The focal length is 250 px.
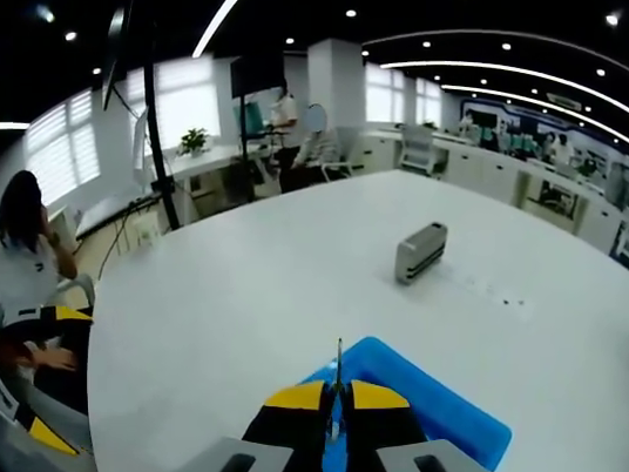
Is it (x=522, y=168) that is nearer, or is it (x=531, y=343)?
(x=531, y=343)

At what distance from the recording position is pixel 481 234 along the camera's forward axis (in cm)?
49.3

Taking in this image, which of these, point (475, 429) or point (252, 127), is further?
point (252, 127)

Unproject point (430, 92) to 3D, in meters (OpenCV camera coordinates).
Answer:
(2.901, -3.895, 5.220)

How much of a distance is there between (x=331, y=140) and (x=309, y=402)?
7.568 feet

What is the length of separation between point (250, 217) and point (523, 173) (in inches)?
106.37

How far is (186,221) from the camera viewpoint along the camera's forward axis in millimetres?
1785

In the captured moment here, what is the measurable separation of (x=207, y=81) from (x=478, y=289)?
14.926ft

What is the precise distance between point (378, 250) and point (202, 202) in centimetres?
333.8

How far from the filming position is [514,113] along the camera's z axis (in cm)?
367.5

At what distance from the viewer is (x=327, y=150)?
86.44 inches

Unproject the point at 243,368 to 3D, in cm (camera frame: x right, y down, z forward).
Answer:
(-8.4, 14.7, 24.4)

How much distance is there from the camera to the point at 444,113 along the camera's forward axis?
5.480m

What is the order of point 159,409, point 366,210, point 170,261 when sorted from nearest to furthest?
point 159,409
point 170,261
point 366,210

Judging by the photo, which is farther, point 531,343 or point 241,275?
point 241,275

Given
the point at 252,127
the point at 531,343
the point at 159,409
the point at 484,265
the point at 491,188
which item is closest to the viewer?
the point at 159,409

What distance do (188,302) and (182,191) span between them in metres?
1.696

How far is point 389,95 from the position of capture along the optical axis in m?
5.008

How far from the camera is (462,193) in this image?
0.774 meters

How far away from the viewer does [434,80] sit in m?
5.089

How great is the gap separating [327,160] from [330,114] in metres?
1.944

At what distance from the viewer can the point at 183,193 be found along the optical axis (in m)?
1.758

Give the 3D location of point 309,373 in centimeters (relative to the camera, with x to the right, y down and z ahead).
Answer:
(-0.8, 14.6, 23.5)
